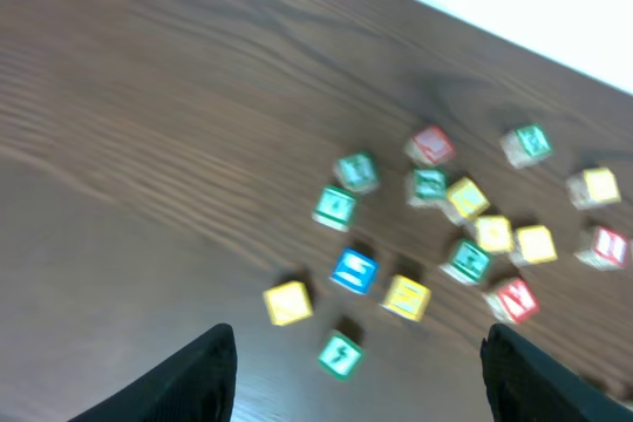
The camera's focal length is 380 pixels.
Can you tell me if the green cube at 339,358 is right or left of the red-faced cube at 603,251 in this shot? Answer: left
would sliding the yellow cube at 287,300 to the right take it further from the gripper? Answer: no
